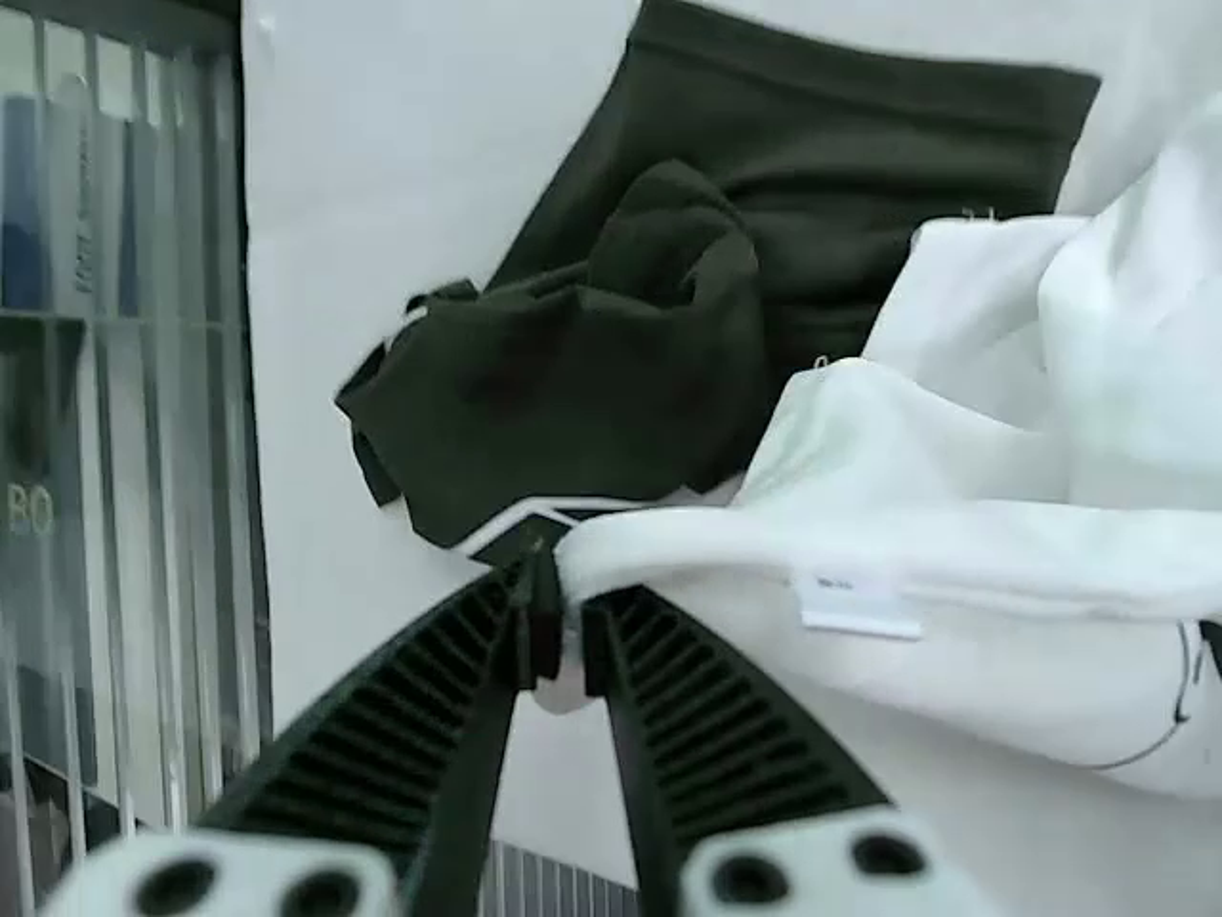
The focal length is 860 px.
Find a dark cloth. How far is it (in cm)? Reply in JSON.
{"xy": [715, 243], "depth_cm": 25.6}
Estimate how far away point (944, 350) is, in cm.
22.7
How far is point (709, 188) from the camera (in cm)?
26.6
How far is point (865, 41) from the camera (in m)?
0.26
